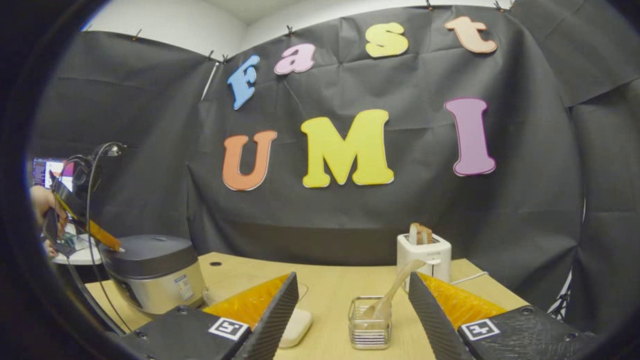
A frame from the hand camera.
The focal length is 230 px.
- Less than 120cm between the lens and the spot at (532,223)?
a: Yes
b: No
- a
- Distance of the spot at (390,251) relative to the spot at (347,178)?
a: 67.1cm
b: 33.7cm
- b
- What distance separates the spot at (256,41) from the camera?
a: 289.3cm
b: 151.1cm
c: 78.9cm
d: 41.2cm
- b
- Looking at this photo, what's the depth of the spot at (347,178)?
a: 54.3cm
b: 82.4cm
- b
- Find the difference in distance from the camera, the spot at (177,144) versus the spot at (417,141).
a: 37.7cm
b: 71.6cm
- a
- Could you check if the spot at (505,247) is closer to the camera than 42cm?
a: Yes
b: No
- b
